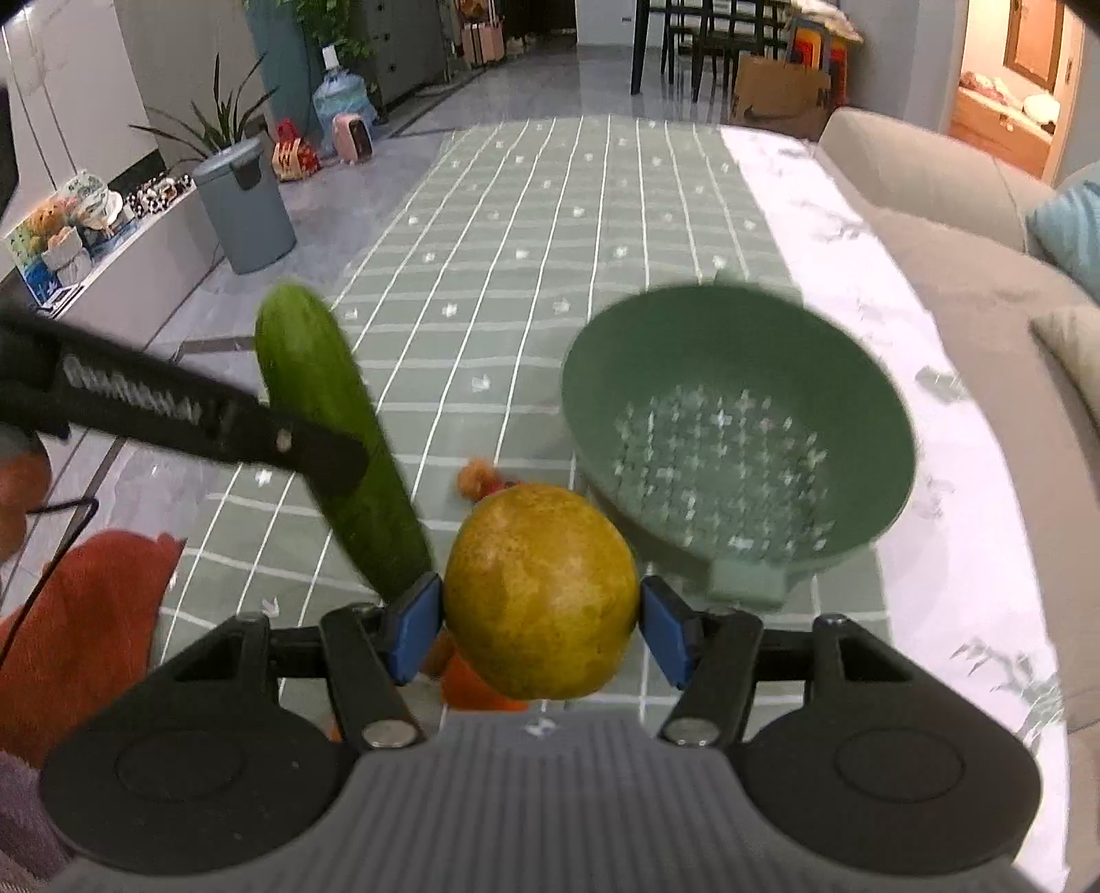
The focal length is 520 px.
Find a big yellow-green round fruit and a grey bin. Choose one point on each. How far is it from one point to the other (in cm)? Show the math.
Big yellow-green round fruit: at (542, 590), depth ≈ 11.8 cm
Grey bin: at (240, 205), depth ≈ 119.8 cm
Gap in the image plane ≈ 120.0 cm
Depth gap = 119.8 - 11.8 = 108.0 cm
Distance = sqrt(gap in the image plane^2 + depth gap^2) = sqrt(120.0^2 + 108.0^2) = 161.4 cm
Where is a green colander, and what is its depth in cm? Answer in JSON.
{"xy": [743, 426], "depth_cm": 33.2}
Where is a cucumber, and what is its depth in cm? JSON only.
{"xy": [322, 391], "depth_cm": 14.9}
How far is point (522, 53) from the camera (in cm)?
363.3
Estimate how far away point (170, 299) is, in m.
1.300
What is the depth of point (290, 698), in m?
0.243
